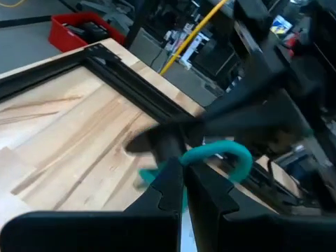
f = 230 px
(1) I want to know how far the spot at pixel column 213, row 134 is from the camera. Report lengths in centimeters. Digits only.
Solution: 18
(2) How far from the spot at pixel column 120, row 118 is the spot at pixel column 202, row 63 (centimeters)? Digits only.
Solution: 303
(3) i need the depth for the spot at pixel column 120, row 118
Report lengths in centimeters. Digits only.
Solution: 39
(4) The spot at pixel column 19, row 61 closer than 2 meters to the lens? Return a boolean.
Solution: true
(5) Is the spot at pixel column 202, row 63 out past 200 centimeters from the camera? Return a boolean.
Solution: true
